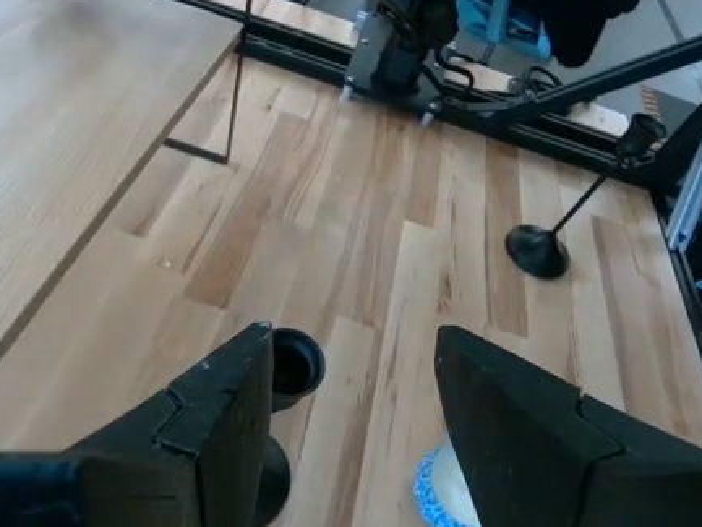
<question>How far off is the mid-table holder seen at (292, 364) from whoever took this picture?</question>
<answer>About 22.8 centimetres.</answer>
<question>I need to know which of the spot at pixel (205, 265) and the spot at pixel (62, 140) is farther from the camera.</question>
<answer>Farther: the spot at pixel (205, 265)</answer>
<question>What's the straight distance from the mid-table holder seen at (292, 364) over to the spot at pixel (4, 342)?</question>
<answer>Estimated: 12.7 centimetres.</answer>
